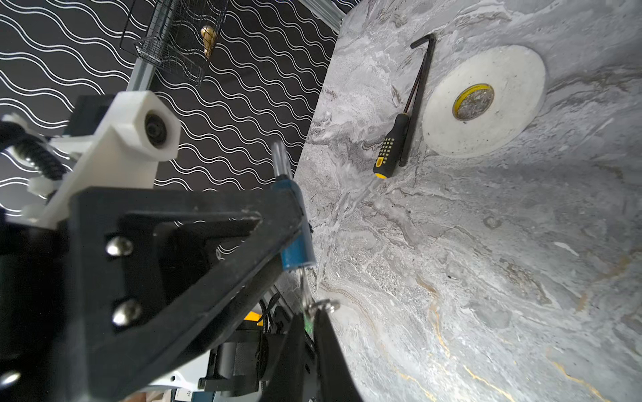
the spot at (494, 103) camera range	0.235 metres
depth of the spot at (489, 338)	0.195 metres
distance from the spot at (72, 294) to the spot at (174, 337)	0.033 metres
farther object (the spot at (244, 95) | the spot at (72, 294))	the spot at (244, 95)
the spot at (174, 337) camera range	0.068 metres
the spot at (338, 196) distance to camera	0.429 metres
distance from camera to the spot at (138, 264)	0.080 metres
